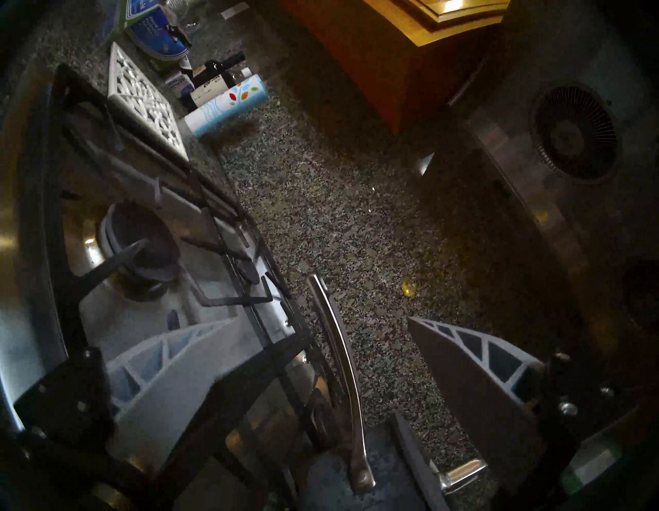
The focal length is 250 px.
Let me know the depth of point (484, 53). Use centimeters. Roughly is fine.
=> The depth is 45 cm.
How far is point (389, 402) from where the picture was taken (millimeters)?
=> Depth: 549 mm.
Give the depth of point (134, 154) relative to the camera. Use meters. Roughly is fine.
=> 0.24 m, roughly.
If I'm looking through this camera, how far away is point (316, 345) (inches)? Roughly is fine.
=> That's 20 in.
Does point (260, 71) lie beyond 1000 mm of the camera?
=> no
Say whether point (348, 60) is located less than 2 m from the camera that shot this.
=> yes
